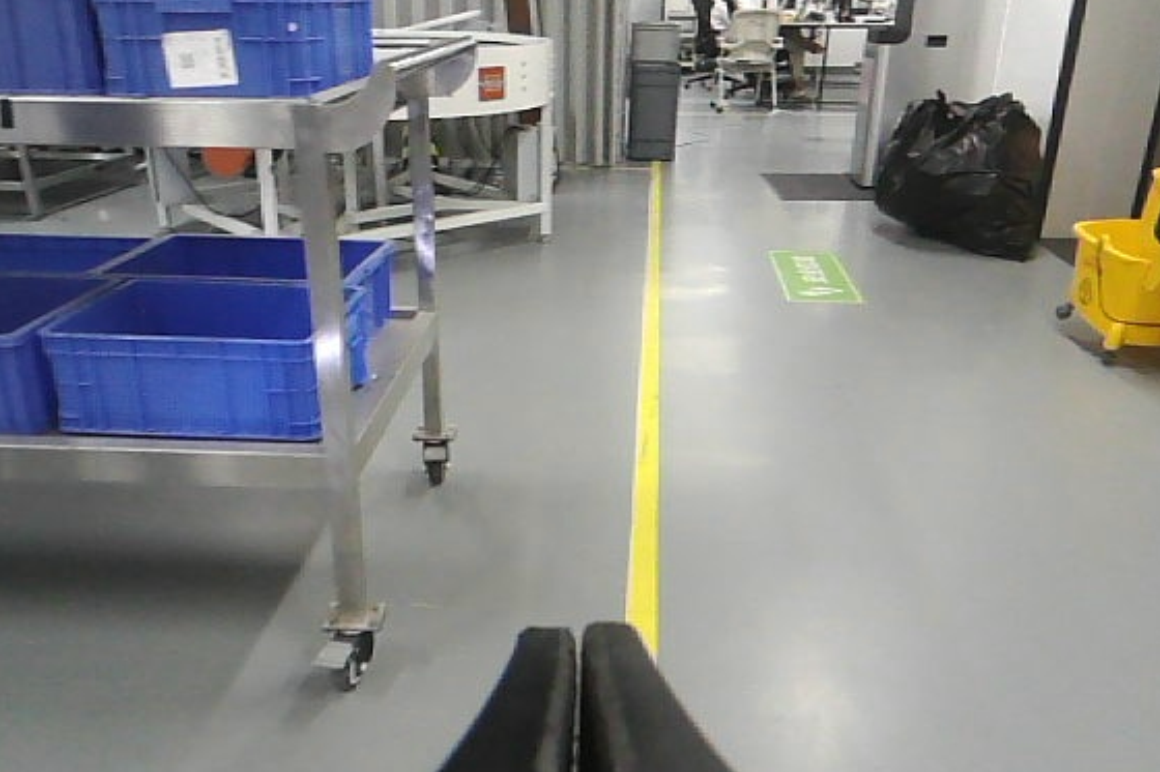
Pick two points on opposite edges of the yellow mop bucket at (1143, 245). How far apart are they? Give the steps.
Actual span ≈ 51.6 cm
Endpoints: (1123, 349), (1159, 168)
Span in the image = √((1159 − 1123)² + (349 − 168)²) = 185 px
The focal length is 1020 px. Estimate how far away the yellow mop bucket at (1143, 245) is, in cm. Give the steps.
Distance = focal length × actual span / span in the image = 1020 × 51.6 / 185 = 284.5 cm
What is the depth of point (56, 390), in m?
1.604
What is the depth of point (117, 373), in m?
1.556
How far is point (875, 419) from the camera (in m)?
2.676
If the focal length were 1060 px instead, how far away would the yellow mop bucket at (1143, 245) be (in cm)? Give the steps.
Distance = focal length × actual span / span in the image = 1060 × 51.6 / 185 = 295.7 cm
